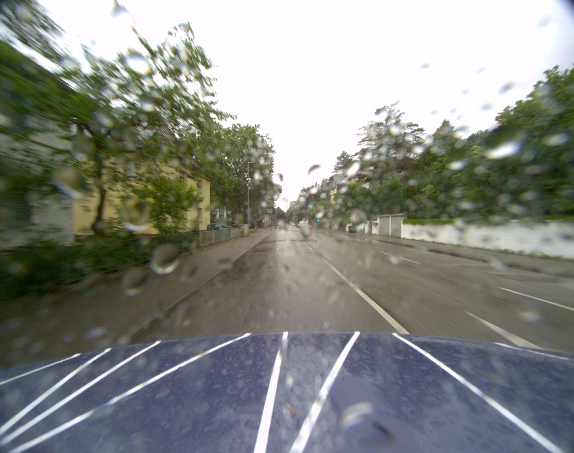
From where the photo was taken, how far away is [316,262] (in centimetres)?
844

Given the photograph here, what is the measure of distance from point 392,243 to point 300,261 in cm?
949

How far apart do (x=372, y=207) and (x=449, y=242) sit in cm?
1501

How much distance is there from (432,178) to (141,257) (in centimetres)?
1901

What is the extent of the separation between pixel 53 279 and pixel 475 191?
17.2 m

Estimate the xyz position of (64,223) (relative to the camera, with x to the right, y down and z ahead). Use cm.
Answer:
(-869, -11, 825)

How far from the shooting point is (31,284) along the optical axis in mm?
4461

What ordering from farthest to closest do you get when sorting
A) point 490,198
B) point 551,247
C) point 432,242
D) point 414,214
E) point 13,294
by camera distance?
point 414,214
point 432,242
point 490,198
point 551,247
point 13,294

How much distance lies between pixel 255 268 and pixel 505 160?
45.4ft

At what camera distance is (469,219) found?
12468 mm

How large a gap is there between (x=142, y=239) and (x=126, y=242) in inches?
71.1

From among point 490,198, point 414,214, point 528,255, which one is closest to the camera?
point 528,255

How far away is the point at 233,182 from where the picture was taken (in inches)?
1287

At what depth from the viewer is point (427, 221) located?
16.1 metres

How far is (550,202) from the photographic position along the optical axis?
29.0 feet

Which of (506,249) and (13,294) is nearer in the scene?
(13,294)

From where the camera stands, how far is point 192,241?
10.7 m

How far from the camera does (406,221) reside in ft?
63.7

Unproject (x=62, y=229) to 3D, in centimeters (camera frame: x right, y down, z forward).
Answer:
(-867, 11, 813)

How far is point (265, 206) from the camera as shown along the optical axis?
7496 centimetres

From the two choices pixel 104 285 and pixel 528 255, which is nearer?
pixel 104 285

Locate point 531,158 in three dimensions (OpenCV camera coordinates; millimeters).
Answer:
(10866, -3028, 9473)

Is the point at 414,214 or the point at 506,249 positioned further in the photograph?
the point at 414,214
